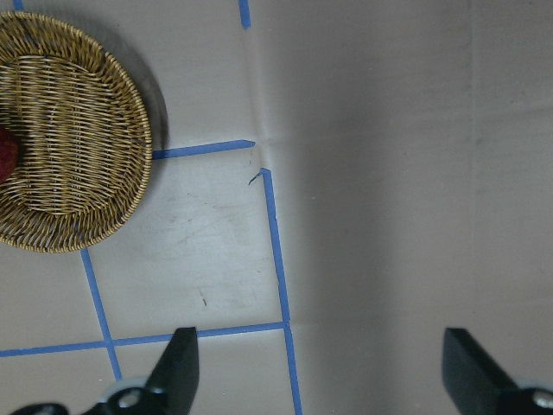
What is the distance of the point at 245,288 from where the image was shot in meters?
0.506

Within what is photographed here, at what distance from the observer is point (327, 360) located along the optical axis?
0.532 m

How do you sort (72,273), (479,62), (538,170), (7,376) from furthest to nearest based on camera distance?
1. (7,376)
2. (72,273)
3. (538,170)
4. (479,62)

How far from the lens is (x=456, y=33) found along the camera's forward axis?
1.392 feet

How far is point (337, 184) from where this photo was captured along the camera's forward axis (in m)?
0.470

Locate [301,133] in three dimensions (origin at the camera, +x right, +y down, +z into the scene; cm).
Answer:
(2.5, -8.3, 45.6)

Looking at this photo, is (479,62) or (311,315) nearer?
(479,62)

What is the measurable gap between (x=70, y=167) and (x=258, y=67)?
0.806 feet

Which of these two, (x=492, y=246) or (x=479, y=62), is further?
(x=492, y=246)

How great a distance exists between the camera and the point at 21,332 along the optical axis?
20.65 inches

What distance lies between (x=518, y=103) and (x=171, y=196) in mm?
408

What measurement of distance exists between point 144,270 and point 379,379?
0.343 metres

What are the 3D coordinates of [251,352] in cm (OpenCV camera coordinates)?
(-3.8, 19.3, 53.0)

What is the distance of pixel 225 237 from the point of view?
0.489 m

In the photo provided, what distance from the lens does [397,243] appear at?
19.20 inches

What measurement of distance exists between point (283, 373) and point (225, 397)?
89 mm

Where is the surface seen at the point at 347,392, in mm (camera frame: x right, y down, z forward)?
(92, 254, 545)

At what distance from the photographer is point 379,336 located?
52.2 cm

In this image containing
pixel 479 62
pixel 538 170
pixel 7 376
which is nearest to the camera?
pixel 479 62

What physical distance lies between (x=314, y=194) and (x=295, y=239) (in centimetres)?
6.1

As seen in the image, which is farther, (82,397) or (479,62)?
(82,397)

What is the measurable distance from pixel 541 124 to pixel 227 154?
35.6cm

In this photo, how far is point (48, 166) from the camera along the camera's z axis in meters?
0.462
